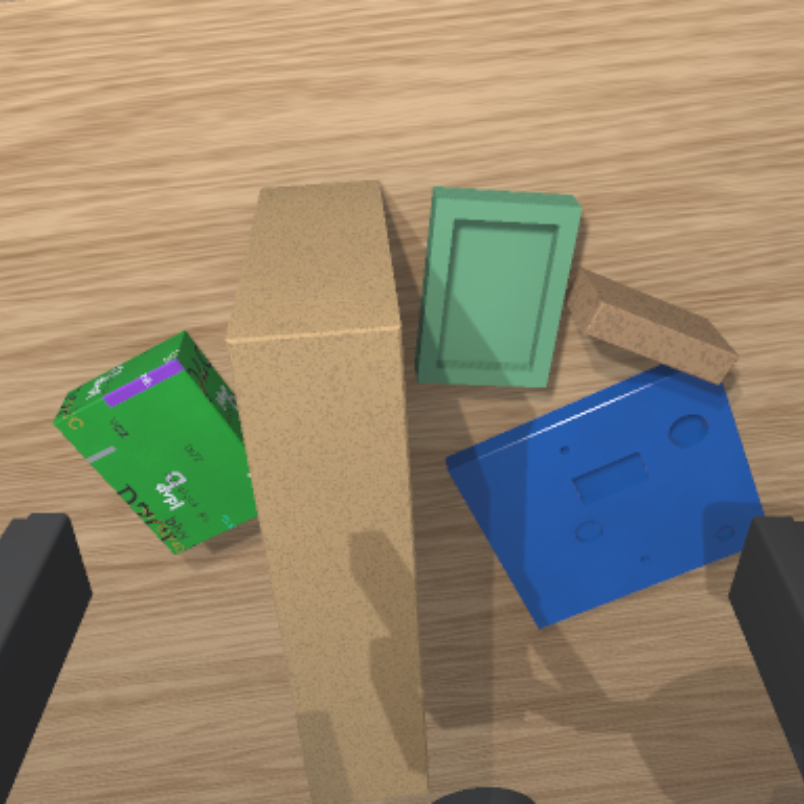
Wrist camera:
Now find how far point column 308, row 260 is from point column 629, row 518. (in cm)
24
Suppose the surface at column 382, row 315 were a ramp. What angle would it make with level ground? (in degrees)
90
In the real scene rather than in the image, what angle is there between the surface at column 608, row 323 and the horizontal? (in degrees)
1
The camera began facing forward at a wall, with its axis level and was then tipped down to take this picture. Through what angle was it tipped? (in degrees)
58
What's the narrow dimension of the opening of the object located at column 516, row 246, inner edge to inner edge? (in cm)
4
